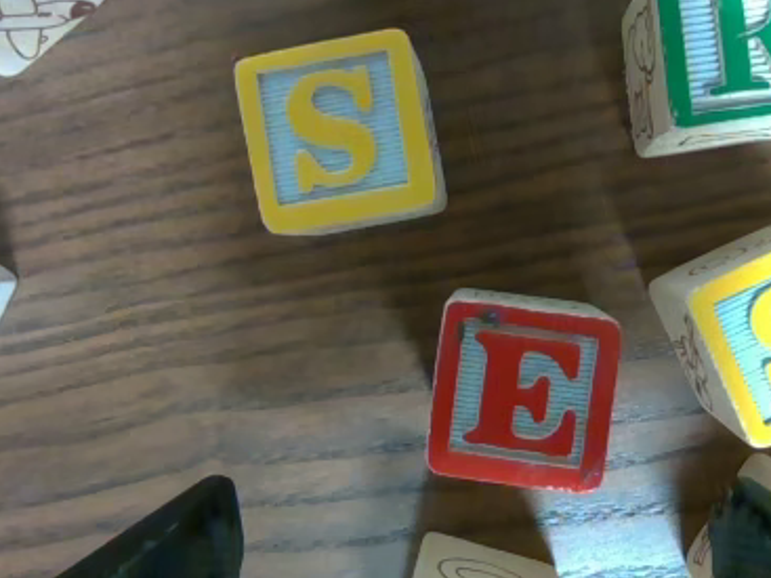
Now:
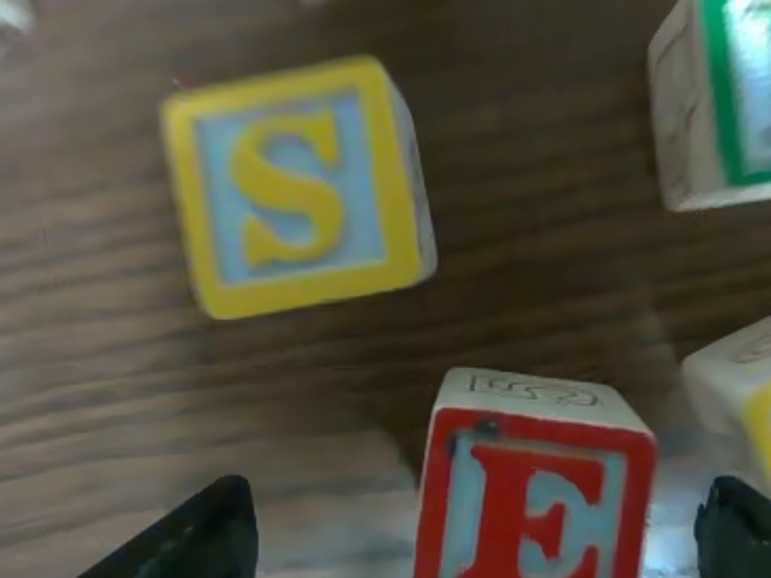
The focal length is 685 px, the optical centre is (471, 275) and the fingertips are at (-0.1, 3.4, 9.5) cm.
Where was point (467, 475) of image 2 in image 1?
[472, 355]
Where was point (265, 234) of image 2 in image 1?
[313, 165]
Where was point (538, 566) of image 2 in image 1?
[528, 427]
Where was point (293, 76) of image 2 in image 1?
[335, 39]
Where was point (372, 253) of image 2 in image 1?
[399, 180]
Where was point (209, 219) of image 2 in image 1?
[268, 151]
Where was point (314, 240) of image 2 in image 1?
[352, 170]
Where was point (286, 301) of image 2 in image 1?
[330, 219]
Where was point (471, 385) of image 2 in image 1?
[475, 294]
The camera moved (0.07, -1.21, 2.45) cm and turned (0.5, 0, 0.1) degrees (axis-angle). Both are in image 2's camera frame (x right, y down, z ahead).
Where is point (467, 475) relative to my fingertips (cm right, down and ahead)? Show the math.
Same point in image 1: (472, 355)
Lens distortion: small
Corrected for the turn = (472, 355) rotated by (-0.5, 0, -0.1) degrees = (472, 361)
Shift in y = 361 - 475 = -114 px
Pixels from centre = 361 - 275 = 86 px
Depth = (focal length * move down - pixels from centre * move ahead) / shift = (685 * (-1.21) - 86 * 2.45) / (-114) = (-828.85 - 210.7) / (-114) = -1039.55 / (-114) = 9.1 cm
Right of the camera = (x - centre x) * depth / focal length = (467 - 471) * 9.1 / 685 = -0.1 cm
Down from the camera = (y - centre y) * depth / focal length = (475 - 275) * 9.1 / 685 = 2.7 cm
From the fingertips = (right, down, depth) - fingertips = (-0.1, 2.7, 9.1) - (-0.1, 3.4, 9.5) = (0.0, -0.7, -0.4) cm
Is that point where the fingertips would close? yes
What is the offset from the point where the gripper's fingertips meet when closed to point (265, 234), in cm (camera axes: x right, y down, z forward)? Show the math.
Same point in image 1: (313, 165)
Lens distortion: small
Corrected for the turn = (313, 165) rotated by (-0.5, 0, -0.1) degrees = (313, 171)
Shift in y = 171 - 234 = -63 px
Pixels from centre = 171 - 275 = -104 px
Depth = (focal length * move down - pixels from centre * move ahead) / shift = (685 * (-1.21) - (-104) * 2.45) / (-63) = (-828.85 - (-254.8)) / (-63) = -574.05 / (-63) = 9.1 cm
Right of the camera = (x - centre x) * depth / focal length = (265 - 471) * 9.1 / 685 = -2.7 cm
Down from the camera = (y - centre y) * depth / focal length = (234 - 275) * 9.1 / 685 = -0.5 cm
From the fingertips = (right, down, depth) - fingertips = (-2.7, -0.5, 9.1) - (-0.1, 3.4, 9.5) = (-2.6, -3.9, -0.4) cm
Is that point where the fingertips would close? no
